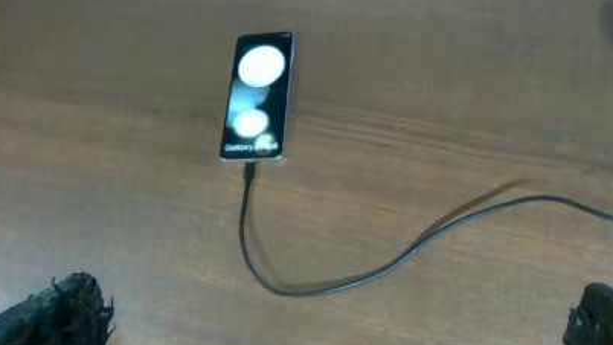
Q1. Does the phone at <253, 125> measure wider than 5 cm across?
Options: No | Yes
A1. Yes

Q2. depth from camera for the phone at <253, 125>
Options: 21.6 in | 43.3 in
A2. 21.6 in

